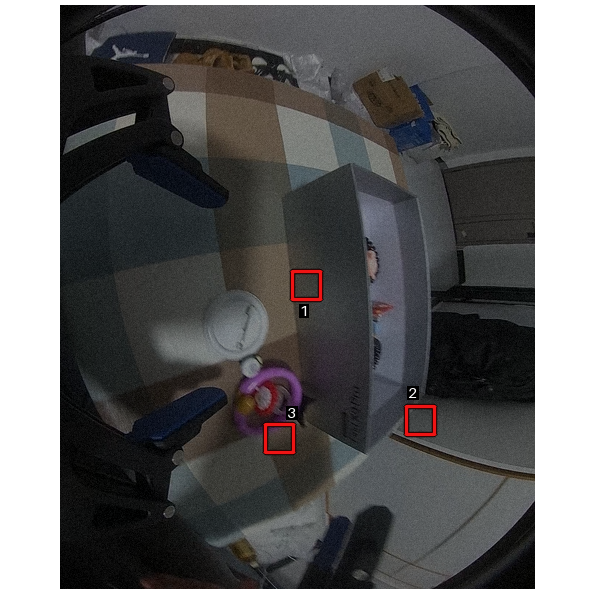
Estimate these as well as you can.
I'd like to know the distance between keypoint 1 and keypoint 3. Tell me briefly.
As the crow flies, keypoint 1 to keypoint 3 is 12.2 cm.
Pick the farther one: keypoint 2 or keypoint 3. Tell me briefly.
Given keypoint 2 and keypoint 3, the farther one from the lens is keypoint 2.
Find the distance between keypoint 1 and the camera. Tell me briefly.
In this image, the depth of keypoint 1 is roughly 14.4 cm.
